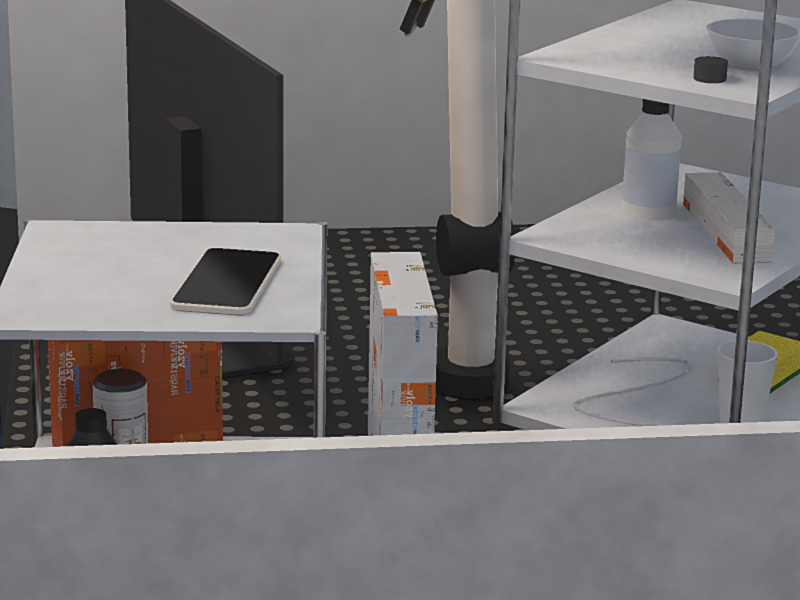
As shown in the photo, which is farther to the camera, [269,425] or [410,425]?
[269,425]

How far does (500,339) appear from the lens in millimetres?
2278

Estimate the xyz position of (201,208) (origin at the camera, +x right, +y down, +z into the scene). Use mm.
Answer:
(-232, -107, 2421)

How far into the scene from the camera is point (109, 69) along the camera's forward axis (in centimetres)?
280.2

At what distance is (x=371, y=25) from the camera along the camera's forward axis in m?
2.827

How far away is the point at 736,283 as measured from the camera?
2130 mm

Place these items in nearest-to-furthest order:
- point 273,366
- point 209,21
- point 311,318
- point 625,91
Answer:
point 311,318, point 625,91, point 273,366, point 209,21

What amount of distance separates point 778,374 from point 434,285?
0.530m

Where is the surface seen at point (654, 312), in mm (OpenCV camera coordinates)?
(319, 16, 2594)

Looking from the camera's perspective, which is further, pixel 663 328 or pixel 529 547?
pixel 663 328

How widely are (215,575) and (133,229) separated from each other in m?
0.683

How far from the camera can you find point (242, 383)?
240.4cm

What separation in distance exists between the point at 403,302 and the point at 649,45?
1.599 feet

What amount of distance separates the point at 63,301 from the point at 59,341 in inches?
4.86

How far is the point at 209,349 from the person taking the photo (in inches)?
83.03

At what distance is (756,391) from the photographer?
88.25 inches

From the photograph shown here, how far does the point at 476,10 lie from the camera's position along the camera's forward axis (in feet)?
7.490
